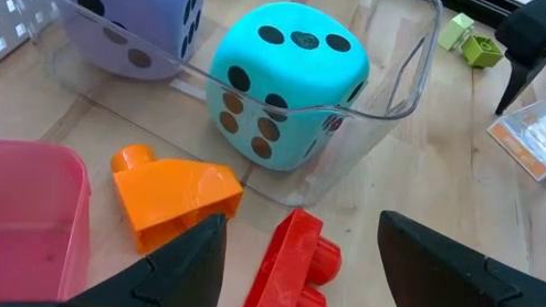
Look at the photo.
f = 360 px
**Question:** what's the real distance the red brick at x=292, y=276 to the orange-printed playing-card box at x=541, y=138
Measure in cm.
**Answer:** The distance is about 30.1 centimeters.

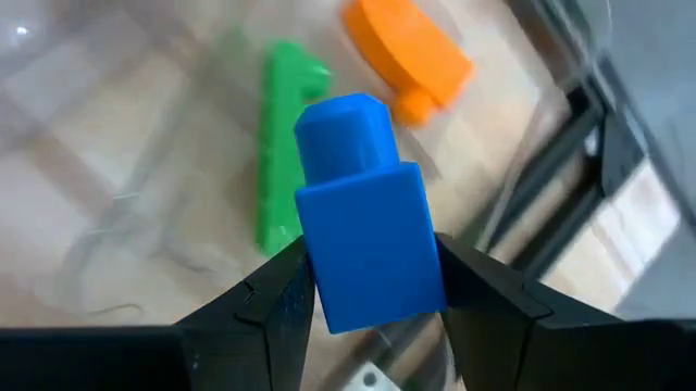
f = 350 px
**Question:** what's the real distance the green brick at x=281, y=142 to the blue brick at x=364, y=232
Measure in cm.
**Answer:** The distance is about 13.3 centimeters.

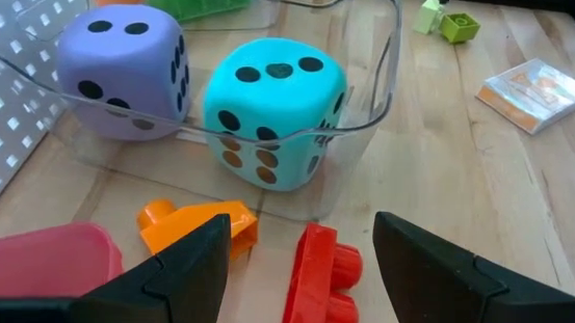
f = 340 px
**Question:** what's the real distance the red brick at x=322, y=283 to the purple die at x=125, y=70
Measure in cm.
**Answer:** The distance is about 18.8 centimeters.

